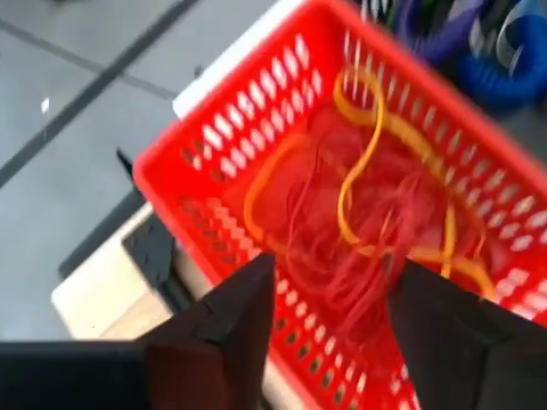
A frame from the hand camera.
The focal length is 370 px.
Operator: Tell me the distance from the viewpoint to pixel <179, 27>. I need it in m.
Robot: Approximately 1.464 meters
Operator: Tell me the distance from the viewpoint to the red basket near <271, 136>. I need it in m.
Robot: Approximately 0.195 meters
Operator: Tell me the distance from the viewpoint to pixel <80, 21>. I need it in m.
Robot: Approximately 1.613 meters
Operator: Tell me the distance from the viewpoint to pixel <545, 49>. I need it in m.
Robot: Approximately 0.156 meters
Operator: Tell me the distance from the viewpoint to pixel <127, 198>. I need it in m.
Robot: Approximately 0.788 meters
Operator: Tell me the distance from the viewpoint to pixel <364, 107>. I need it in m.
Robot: Approximately 0.176 meters
